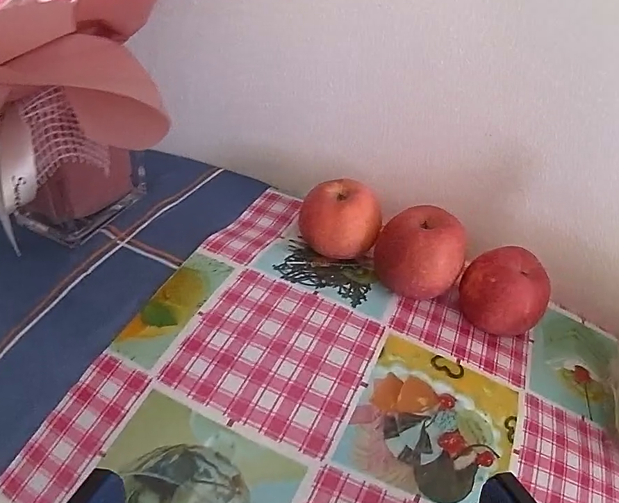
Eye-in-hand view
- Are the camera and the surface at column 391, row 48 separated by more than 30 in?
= No.
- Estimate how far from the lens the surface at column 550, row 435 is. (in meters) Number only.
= 0.257
